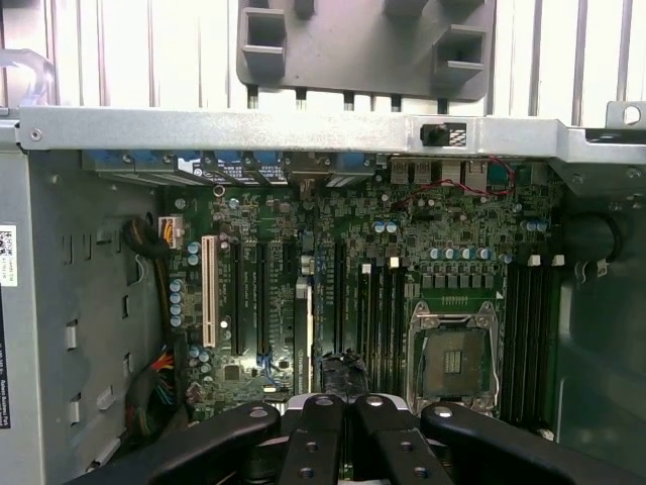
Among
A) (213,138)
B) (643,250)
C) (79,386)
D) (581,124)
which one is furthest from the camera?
(581,124)

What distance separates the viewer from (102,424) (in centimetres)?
22.6

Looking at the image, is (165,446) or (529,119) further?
(529,119)

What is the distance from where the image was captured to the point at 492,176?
311 mm

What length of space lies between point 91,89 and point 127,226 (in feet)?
0.503

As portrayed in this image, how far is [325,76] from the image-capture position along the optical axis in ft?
1.061

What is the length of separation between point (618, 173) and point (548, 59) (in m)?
0.172

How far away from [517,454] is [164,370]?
10.34 inches

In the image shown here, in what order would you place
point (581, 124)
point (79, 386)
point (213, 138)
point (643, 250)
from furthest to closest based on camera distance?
point (581, 124)
point (643, 250)
point (79, 386)
point (213, 138)

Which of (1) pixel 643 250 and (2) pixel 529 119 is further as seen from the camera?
(1) pixel 643 250

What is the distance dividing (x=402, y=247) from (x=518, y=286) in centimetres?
10.3

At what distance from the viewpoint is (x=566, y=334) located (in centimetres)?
32.8

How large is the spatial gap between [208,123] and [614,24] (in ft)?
1.238

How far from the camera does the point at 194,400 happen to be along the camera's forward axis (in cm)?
31.7

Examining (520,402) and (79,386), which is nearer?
(79,386)

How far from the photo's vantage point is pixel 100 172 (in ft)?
0.672

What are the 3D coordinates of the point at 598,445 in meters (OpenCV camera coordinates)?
(0.203, 0.146, 0.290)

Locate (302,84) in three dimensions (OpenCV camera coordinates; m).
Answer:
(-0.016, -0.133, 0.323)

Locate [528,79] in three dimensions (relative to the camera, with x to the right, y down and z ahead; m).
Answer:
(0.178, -0.144, 0.339)

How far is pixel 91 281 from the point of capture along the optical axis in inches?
8.45

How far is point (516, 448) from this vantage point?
84 mm

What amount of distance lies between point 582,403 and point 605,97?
259 mm

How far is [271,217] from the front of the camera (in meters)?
0.314
